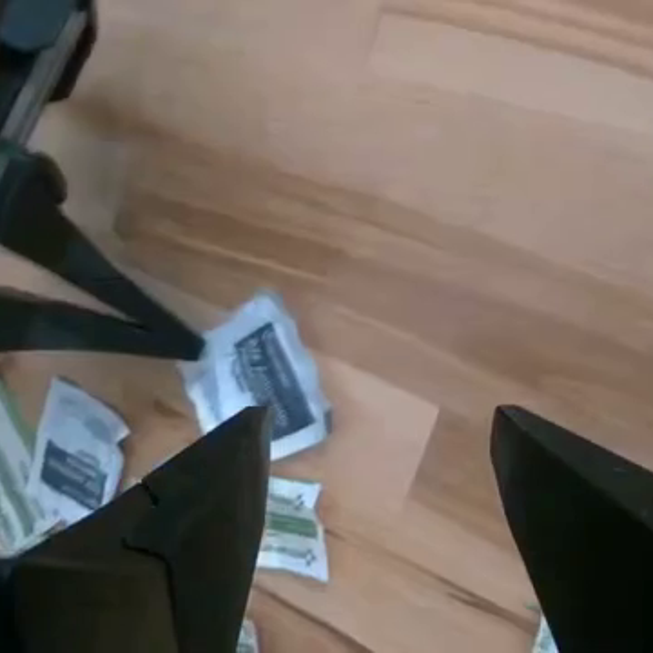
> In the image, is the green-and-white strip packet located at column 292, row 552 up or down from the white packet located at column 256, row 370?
Down.
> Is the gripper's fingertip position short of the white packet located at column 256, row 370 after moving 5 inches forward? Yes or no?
No.
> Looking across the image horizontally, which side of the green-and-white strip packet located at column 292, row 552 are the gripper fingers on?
Right.
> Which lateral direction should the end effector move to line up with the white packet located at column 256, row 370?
Left.
